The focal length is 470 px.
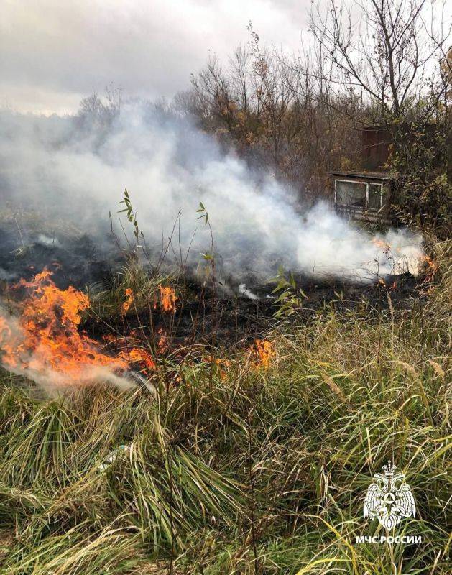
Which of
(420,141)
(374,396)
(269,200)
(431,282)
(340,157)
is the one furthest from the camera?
(340,157)

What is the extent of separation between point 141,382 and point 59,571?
161 centimetres

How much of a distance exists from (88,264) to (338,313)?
153 inches

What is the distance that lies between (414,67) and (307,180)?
14.2 feet

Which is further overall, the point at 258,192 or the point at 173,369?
the point at 258,192

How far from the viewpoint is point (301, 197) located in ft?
35.9

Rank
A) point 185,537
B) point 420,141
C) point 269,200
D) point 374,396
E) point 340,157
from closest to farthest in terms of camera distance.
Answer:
point 185,537 < point 374,396 < point 420,141 < point 269,200 < point 340,157

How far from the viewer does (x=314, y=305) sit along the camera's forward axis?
554cm

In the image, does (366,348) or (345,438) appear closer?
(345,438)

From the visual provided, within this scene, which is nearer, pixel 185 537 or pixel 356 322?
pixel 185 537

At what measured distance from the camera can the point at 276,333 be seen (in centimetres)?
407

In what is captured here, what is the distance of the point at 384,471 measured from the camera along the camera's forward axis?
2416 mm

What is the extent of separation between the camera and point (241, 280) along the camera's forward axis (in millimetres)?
6676

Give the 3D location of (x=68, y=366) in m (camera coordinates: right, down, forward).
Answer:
(-1.29, 0.65, 3.89)

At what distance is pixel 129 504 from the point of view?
2486 mm

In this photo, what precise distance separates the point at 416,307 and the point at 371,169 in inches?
275

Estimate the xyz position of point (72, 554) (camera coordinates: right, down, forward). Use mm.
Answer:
(-739, 1282, 2273)

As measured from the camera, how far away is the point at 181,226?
28.9ft

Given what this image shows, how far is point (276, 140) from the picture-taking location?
11.7 m

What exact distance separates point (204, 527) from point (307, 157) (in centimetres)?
1111

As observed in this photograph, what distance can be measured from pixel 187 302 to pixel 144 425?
3017 millimetres

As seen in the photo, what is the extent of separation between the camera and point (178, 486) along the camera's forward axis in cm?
255

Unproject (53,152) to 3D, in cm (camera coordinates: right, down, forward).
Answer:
(-331, -260, 909)
